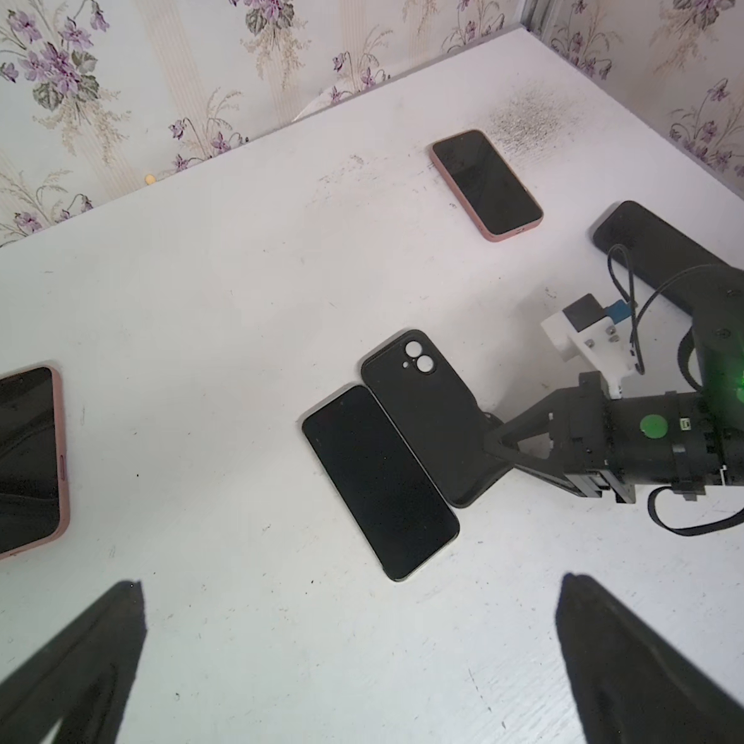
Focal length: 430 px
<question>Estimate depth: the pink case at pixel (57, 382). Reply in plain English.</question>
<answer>Approximately 395 millimetres.</answer>
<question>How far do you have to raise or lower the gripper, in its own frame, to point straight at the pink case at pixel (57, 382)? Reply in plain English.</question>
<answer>For the arm to point straight at the pink case at pixel (57, 382), its up/down shift in the end effector's frame is 108 millimetres down.</answer>
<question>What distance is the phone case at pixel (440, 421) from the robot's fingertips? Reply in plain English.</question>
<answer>Close to 297 millimetres.</answer>
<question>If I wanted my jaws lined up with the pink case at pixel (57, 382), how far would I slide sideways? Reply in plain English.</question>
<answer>It's 277 millimetres to the left.</answer>
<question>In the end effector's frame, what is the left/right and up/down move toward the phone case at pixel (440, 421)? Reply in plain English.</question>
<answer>Go 77 millimetres to the right and 130 millimetres down.</answer>
